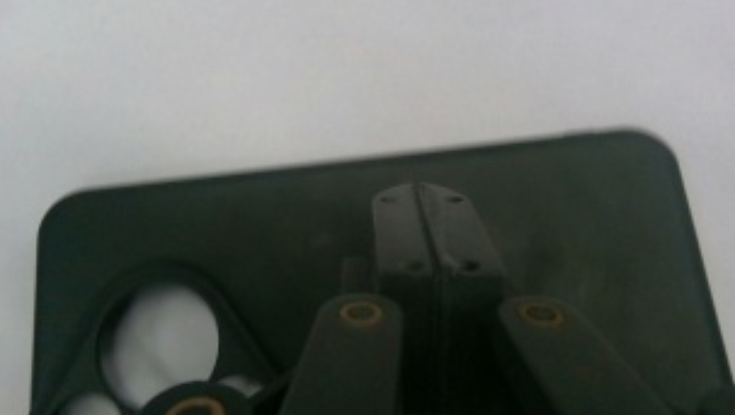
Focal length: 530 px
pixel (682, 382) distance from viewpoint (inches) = 4.7
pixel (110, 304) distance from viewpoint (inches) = 5.1
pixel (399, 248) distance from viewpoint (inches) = 3.2
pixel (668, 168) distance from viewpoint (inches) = 5.2
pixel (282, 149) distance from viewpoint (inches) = 5.8
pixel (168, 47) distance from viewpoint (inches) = 6.1
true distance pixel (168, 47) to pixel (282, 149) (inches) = 1.9
